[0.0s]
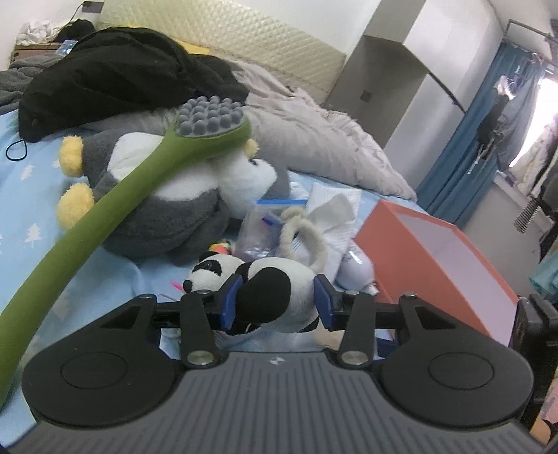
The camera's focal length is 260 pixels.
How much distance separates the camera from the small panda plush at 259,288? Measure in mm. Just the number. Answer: 131
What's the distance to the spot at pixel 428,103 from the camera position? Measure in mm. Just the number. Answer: 1718
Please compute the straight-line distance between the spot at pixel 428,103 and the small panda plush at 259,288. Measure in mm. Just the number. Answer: 2223
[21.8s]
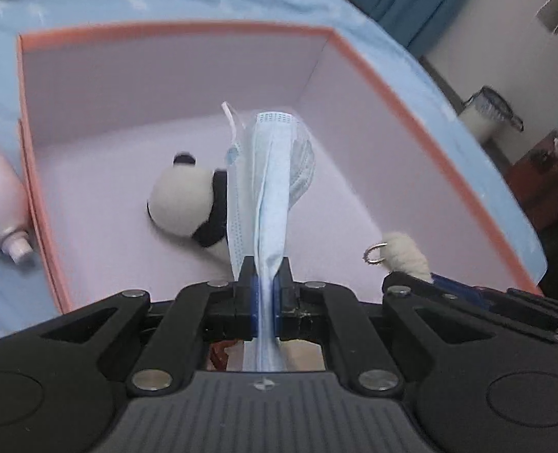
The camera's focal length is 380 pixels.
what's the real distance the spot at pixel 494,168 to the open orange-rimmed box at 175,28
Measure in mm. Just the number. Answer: 595
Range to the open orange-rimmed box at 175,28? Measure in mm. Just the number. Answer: 261
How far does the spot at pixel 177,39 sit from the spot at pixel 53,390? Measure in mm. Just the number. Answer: 279
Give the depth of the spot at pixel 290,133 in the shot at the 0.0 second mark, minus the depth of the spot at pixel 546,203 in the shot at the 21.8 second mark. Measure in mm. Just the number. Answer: -718
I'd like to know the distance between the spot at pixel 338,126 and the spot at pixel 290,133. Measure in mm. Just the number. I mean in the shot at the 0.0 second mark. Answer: 756
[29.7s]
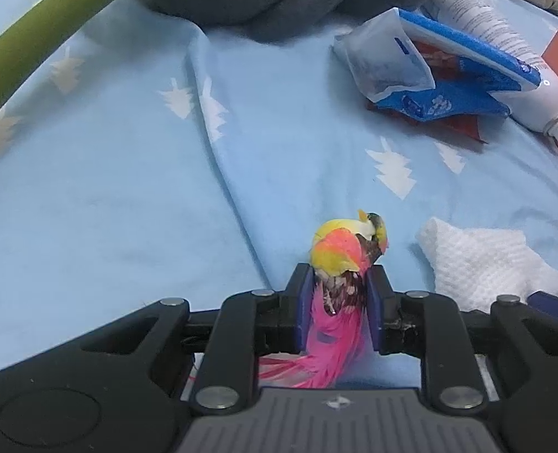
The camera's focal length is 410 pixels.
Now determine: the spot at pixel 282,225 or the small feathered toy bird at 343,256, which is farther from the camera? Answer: spot at pixel 282,225
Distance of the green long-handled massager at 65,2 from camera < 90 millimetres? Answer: nope
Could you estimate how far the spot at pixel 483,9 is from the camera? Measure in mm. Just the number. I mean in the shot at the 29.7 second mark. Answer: 332
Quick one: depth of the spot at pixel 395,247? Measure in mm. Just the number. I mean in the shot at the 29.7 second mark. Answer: 211
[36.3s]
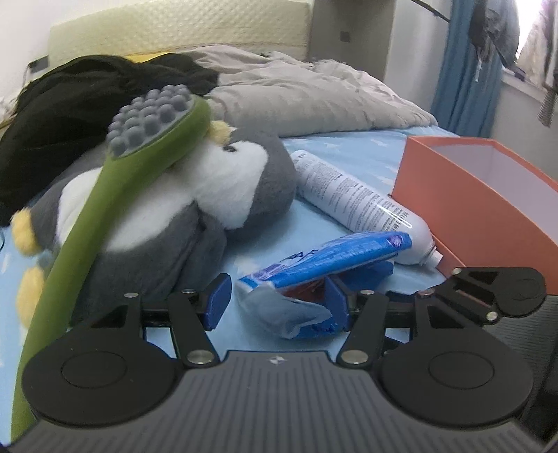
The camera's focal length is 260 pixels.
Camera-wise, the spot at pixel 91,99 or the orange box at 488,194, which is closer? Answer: orange box at 488,194
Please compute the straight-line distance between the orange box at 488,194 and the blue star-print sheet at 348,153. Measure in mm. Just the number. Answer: 318
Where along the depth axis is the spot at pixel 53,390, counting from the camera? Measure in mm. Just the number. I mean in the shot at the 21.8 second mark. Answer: 54
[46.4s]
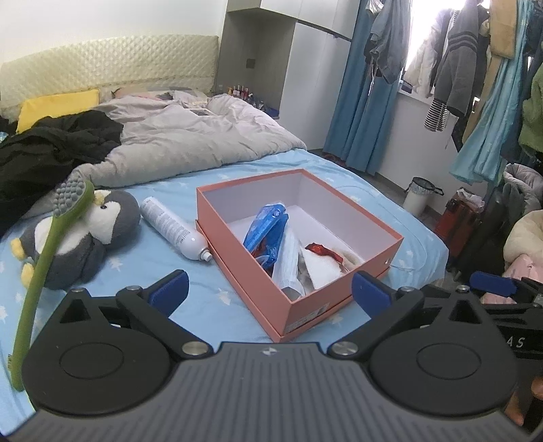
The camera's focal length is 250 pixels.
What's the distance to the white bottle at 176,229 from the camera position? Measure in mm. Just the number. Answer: 520
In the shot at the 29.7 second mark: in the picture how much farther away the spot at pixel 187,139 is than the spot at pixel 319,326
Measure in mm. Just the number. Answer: 72
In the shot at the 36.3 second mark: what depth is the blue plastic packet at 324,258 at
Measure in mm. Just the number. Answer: 181
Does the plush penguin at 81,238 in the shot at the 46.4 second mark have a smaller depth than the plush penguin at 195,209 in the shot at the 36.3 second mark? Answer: nope
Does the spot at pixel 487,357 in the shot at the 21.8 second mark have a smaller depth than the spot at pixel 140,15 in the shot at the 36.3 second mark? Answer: yep
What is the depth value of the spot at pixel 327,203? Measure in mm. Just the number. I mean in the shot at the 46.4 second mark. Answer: 649
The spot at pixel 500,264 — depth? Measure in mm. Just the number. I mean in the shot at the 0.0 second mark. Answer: 1664
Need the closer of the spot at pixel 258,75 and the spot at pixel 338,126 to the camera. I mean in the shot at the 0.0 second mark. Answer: spot at pixel 258,75
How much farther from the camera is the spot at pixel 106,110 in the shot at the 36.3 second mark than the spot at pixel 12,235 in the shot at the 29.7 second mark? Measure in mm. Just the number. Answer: 158
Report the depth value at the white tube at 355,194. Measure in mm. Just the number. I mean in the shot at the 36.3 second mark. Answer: 297
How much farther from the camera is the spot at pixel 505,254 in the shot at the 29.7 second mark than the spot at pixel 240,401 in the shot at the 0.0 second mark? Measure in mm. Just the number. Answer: 162
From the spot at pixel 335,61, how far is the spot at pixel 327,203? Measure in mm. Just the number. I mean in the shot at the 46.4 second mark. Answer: 2062
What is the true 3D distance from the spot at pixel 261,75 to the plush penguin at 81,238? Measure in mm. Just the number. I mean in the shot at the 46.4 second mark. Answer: 2142
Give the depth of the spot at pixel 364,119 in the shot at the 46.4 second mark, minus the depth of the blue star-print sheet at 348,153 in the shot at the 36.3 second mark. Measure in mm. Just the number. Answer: 1718
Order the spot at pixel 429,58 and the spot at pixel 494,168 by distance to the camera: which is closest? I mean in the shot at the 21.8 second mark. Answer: spot at pixel 494,168
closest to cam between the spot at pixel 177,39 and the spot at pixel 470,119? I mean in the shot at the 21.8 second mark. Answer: spot at pixel 177,39
